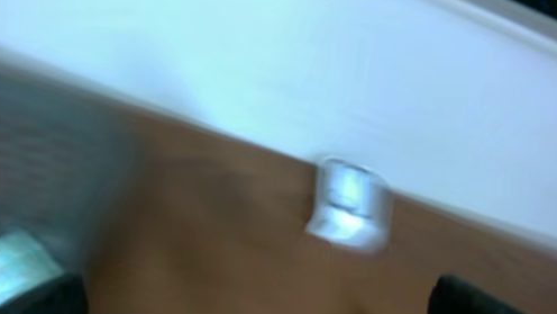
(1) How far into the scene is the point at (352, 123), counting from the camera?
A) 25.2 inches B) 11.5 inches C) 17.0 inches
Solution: A
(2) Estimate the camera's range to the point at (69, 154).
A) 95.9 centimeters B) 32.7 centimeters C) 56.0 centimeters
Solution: C
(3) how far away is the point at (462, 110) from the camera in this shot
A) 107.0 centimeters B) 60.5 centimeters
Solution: B
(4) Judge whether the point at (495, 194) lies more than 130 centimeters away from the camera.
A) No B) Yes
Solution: A
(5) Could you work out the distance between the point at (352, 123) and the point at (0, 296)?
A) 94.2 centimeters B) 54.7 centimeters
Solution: B
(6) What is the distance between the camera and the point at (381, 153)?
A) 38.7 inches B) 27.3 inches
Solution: B
